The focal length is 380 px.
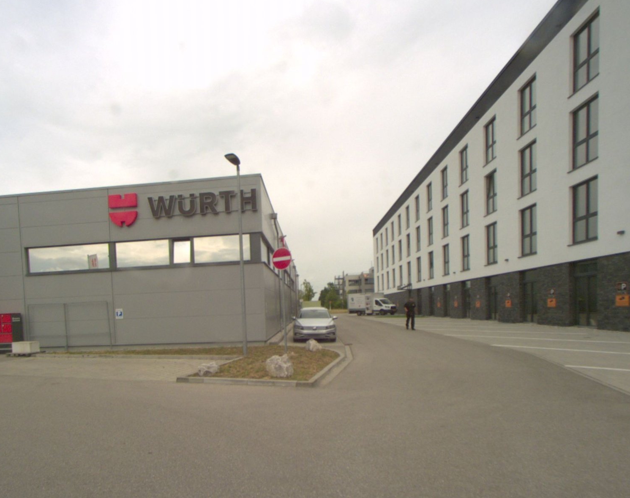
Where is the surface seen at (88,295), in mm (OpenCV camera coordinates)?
(-9328, 1789, 14683)

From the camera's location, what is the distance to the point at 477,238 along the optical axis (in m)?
28.5

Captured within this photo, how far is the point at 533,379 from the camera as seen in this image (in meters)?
8.04

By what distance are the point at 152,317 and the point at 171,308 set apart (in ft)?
2.97

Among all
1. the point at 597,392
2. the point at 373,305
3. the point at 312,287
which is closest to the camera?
the point at 597,392

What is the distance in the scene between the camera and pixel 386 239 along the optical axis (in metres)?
60.5

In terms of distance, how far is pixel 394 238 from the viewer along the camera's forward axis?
54352mm

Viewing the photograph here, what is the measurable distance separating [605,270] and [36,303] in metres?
22.8

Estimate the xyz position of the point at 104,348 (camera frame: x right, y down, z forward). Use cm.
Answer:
(-869, 395, 1441)

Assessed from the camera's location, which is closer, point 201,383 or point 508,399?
point 508,399

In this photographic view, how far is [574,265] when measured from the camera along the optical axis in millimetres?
18287

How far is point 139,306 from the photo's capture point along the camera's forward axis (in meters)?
14.6

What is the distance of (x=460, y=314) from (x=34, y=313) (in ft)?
92.5

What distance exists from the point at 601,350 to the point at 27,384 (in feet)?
52.8

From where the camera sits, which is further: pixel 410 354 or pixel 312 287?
pixel 312 287

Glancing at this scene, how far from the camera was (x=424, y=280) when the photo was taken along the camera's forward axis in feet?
133

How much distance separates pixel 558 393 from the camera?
672cm

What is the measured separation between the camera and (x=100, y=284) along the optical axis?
14753 mm

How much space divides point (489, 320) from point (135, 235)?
22.3m

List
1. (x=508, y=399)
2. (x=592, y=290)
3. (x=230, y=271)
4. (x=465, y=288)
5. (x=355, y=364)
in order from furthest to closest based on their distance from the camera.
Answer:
1. (x=465, y=288)
2. (x=592, y=290)
3. (x=230, y=271)
4. (x=355, y=364)
5. (x=508, y=399)

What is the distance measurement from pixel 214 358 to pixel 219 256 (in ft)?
16.8

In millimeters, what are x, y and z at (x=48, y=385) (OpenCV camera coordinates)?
(-6378, 3163, 8011)

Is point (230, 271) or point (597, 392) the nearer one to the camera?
point (597, 392)
